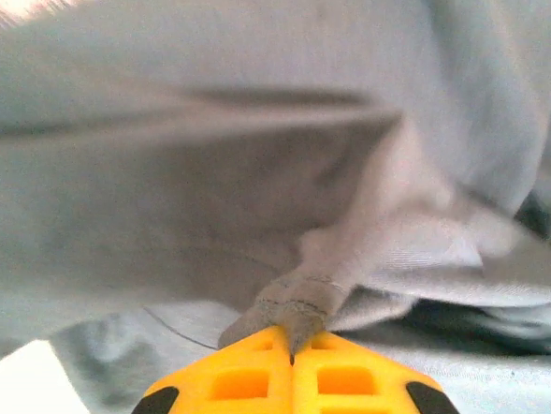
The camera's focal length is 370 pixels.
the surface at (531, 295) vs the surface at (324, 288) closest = The surface at (324, 288)
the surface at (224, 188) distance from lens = 18 centimeters
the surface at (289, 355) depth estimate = 7 centimeters
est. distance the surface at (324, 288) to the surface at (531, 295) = 11 centimeters
